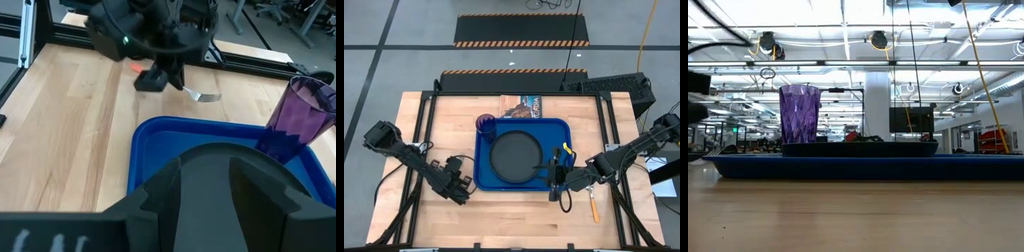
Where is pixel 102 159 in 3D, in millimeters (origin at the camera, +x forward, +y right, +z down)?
(358, -101, 52)

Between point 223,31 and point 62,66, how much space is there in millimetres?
2663

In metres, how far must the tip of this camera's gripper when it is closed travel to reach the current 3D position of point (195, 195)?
0.235

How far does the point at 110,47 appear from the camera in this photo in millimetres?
317

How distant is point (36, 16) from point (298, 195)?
584 millimetres

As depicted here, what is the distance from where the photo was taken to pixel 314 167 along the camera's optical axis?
40.2 cm

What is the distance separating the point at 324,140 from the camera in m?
0.484

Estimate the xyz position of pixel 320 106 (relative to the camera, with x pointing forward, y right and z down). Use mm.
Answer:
(336, 239, -31)

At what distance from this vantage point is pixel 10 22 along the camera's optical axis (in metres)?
0.555

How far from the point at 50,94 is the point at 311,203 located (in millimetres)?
460

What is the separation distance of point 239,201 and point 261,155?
324mm

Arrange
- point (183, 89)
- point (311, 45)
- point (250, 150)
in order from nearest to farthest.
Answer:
point (250, 150) → point (183, 89) → point (311, 45)

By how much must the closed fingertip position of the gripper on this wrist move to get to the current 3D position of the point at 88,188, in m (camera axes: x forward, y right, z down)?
(0.215, -0.128, 0.069)

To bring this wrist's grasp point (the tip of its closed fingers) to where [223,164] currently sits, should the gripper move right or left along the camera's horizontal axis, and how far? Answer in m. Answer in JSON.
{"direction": "right", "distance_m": 0.073}

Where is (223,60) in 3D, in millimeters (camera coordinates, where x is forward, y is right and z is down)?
(602, 151, -177)

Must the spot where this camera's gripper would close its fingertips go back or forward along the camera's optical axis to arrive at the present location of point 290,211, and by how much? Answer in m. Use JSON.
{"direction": "back", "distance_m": 0.053}

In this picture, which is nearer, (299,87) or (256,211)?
(256,211)

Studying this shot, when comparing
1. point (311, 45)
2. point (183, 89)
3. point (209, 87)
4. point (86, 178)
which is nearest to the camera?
point (86, 178)

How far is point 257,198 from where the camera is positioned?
0.072 m

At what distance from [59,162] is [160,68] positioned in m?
0.213

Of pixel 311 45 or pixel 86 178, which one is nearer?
pixel 86 178

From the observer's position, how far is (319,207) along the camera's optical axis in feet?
0.188

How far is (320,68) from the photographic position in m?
2.603

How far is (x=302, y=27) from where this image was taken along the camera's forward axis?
122.69 inches

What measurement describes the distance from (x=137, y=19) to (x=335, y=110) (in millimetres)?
314

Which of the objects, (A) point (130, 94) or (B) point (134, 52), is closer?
(B) point (134, 52)

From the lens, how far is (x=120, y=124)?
1.354 feet
